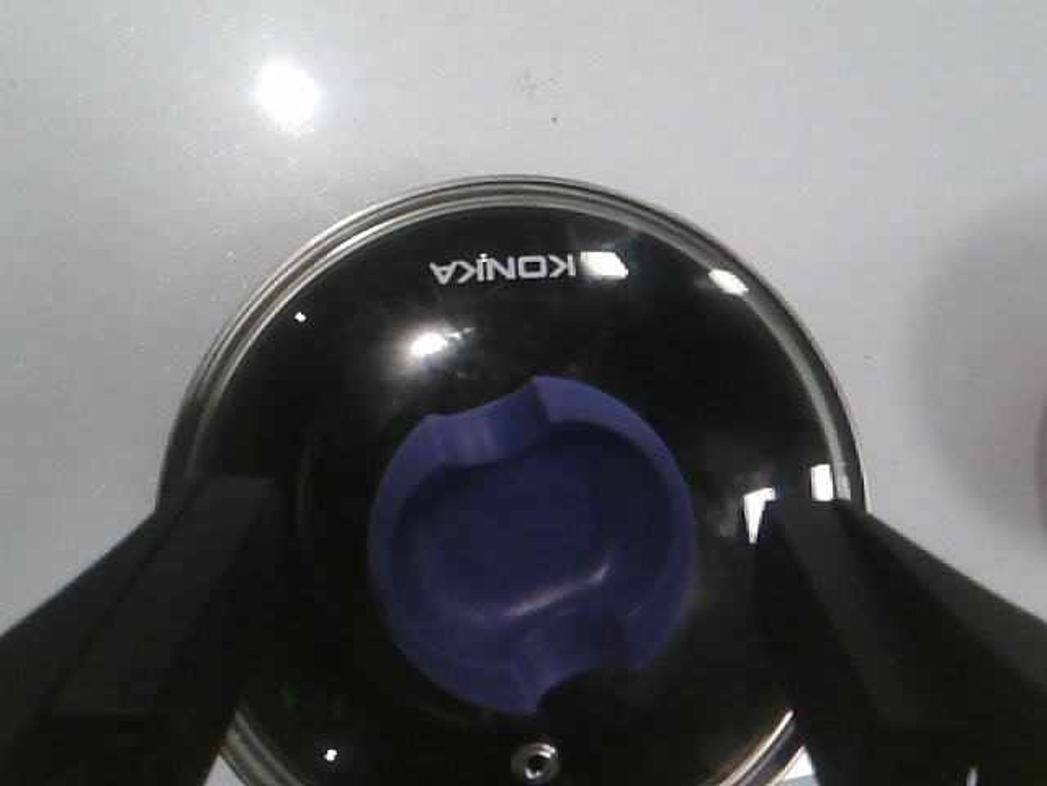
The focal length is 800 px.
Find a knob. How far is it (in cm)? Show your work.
Location: (534, 567)
Edges: (382, 609), (681, 476)
Span in the image = √((681 - 382)² + (609 - 476)²) = 327 px
True span ≈ 5.7 cm
Depth = focal length × true span / span in the image = 800 × 5.7 / 327 = 13.9 cm
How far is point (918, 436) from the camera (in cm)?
29.2
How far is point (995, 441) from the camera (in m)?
0.29
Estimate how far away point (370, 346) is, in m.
0.18
